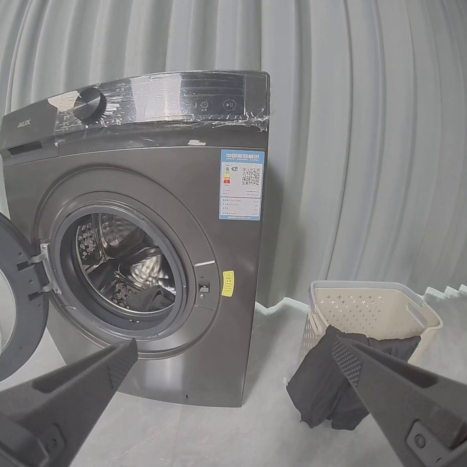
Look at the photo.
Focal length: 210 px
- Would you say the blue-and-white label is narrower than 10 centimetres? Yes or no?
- yes
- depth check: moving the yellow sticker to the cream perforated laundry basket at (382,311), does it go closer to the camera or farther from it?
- farther
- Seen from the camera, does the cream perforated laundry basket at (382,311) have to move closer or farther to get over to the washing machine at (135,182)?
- closer
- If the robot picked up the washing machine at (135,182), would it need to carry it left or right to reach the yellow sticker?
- right
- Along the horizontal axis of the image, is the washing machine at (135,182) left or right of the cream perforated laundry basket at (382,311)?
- left
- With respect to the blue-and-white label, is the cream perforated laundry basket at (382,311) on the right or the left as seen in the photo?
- right
